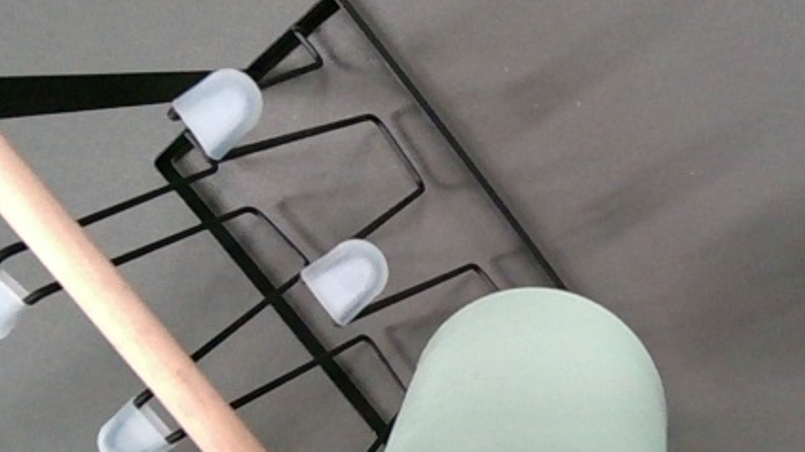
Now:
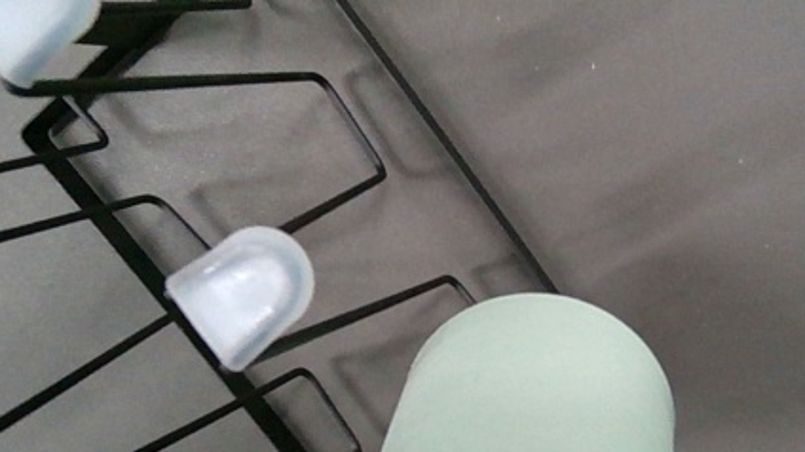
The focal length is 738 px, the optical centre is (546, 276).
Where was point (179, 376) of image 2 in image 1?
[270, 342]
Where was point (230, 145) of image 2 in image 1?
[306, 167]
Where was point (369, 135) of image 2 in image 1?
[411, 158]
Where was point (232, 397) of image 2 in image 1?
[311, 358]
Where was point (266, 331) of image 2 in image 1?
[360, 302]
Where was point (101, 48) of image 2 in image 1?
hidden
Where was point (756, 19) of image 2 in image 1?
[701, 66]
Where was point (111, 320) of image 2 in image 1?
[217, 300]
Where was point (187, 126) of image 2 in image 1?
[274, 153]
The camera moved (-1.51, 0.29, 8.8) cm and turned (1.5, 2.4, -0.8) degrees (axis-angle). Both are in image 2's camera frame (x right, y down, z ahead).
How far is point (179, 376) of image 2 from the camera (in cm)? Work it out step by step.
Match in image 1: (270, 342)
Lens distortion: small
Corrected for the turn = (270, 342) rotated by (-1.5, -2.4, 0.8) degrees = (232, 359)
Disparity in x = 232 - 179 = 53 px
Pixels from centre = 232 - 546 = -314 px
Depth = (focal length * move right - pixels from centre * move ahead) / disparity = (738 * (-1.51) - (-314) * 8.8) / 53 = (-1114.38 - (-2763.2)) / 53 = 1648.82 / 53 = 31.1 cm
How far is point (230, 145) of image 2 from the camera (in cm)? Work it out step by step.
Match in image 1: (306, 167)
Lens distortion: small
Corrected for the turn = (306, 167) rotated by (-1.5, -2.4, 0.8) degrees = (274, 182)
Disparity in x = 274 - 230 = 44 px
Pixels from centre = 274 - 546 = -272 px
Depth = (focal length * move right - pixels from centre * move ahead) / disparity = (738 * (-1.51) - (-272) * 8.8) / 44 = (-1114.38 - (-2393.6)) / 44 = 1279.22 / 44 = 29.1 cm
